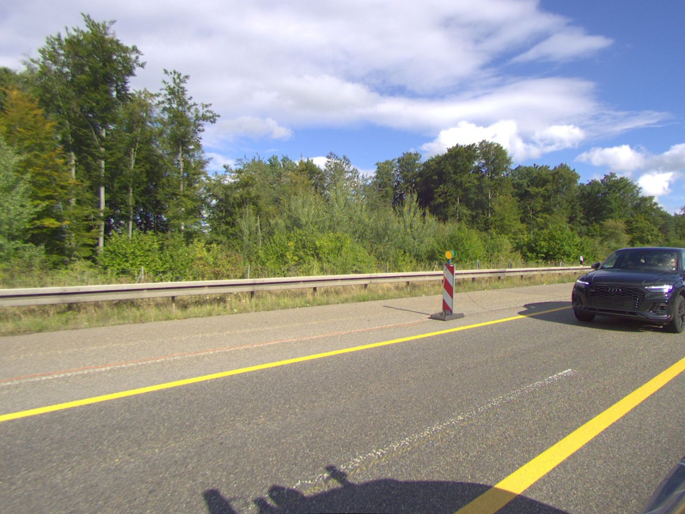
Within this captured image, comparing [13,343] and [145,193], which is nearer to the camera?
[13,343]

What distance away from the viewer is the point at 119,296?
28.8 feet

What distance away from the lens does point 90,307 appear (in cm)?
869

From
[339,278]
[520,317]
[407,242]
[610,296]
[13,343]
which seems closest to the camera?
[13,343]

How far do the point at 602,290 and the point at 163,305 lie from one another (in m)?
9.40

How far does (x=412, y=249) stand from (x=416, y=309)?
2490 cm

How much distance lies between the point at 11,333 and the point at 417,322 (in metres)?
7.40

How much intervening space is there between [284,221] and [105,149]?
1060 inches

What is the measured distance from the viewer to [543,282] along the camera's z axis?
19.4m

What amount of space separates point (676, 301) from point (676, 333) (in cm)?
55

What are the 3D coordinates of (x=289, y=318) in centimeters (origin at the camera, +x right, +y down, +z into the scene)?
(-110, 125, 898)

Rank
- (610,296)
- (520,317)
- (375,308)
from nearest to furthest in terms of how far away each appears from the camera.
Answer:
(610,296), (520,317), (375,308)

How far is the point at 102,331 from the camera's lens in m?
7.55

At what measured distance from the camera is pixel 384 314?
9692 millimetres

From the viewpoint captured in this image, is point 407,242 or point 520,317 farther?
point 407,242

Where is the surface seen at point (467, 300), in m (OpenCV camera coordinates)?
(3.71, 1.23, 12.58)

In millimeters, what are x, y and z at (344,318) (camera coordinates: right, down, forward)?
(48, 1260, 9135)

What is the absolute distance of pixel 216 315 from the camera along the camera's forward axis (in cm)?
939

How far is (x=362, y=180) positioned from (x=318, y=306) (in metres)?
53.5

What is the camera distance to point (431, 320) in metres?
8.97

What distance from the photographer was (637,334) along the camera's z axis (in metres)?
7.71

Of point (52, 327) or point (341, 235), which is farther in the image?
point (341, 235)

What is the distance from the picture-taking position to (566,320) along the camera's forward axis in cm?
915
